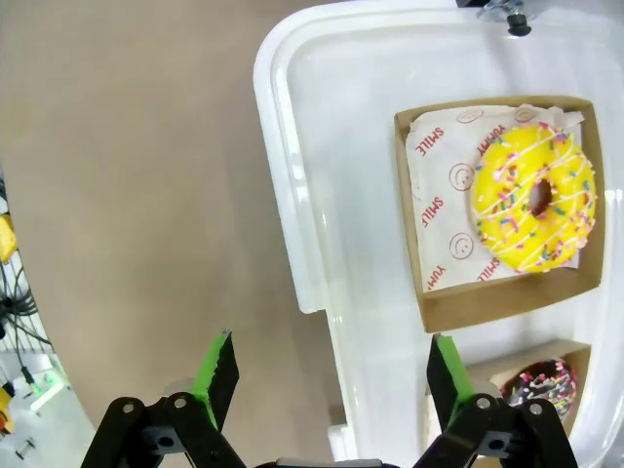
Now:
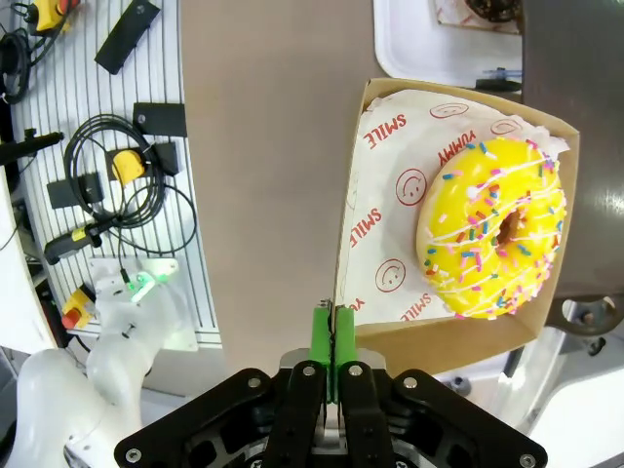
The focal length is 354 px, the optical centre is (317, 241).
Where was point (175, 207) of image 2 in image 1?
hidden
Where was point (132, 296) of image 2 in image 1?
[32, 403]
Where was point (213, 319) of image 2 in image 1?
hidden
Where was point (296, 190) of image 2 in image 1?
[139, 233]
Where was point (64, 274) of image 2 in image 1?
out of view
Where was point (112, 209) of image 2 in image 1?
[4, 292]
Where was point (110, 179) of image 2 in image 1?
out of view
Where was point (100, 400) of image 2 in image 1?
out of view
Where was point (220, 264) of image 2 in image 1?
[77, 369]
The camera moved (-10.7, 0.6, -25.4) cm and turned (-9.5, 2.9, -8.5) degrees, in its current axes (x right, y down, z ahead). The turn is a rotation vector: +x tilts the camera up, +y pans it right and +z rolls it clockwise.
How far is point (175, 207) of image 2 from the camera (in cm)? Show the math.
Match in image 1: hidden, so can't triangulate
Estimated depth ≈ 64.8 cm
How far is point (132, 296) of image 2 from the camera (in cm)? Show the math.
Match in image 1: (32, 403)
Lens distortion: too large to triangulate
Estimated depth ≈ 63.1 cm
